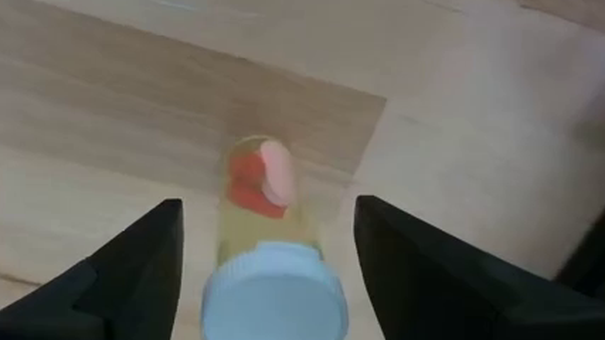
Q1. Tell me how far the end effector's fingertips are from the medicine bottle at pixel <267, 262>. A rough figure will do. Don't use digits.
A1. Three centimetres.

